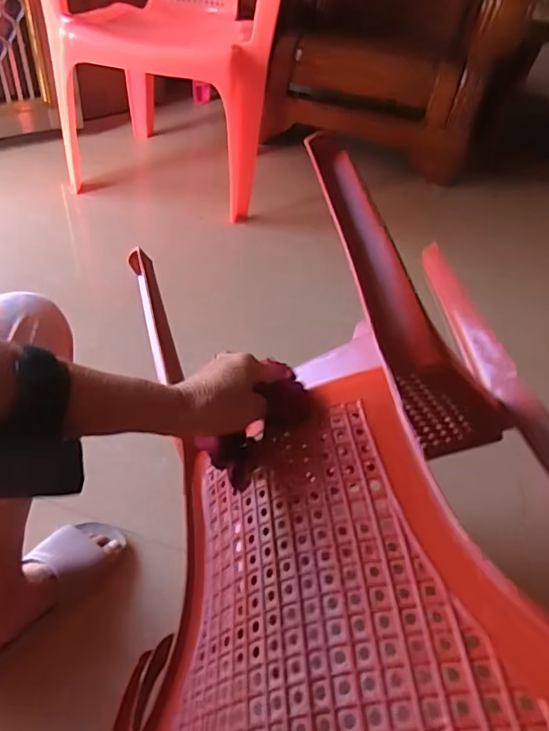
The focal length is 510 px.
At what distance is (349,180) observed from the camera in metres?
0.643

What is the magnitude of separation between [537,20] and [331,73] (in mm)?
507

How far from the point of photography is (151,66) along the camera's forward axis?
0.975 m

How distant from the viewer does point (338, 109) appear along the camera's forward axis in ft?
4.685

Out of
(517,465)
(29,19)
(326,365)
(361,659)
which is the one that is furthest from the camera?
(29,19)

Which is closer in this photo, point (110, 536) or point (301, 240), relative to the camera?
point (110, 536)

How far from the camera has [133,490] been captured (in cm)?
83.3

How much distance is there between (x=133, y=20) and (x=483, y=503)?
1290mm

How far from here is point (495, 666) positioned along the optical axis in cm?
33.4

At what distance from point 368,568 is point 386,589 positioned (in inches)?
0.72

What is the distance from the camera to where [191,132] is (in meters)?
1.519

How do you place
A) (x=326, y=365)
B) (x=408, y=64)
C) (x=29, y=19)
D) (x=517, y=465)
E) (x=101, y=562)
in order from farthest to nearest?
(x=408, y=64)
(x=29, y=19)
(x=517, y=465)
(x=101, y=562)
(x=326, y=365)

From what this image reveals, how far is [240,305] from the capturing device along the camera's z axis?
4.266 feet

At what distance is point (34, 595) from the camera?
65.9 cm

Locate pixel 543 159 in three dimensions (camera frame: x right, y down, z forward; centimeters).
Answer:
(74.9, -60.2, 146.6)

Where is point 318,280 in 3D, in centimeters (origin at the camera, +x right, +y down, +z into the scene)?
(9.7, -22.5, 126.8)

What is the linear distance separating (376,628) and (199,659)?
0.513 feet

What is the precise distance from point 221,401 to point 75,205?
3.589ft

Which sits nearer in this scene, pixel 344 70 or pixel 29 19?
pixel 29 19

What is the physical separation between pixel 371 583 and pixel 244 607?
0.102 meters

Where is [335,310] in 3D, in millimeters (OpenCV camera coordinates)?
(138, -149, 1268)

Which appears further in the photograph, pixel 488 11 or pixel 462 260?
pixel 462 260

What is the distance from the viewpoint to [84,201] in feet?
4.211
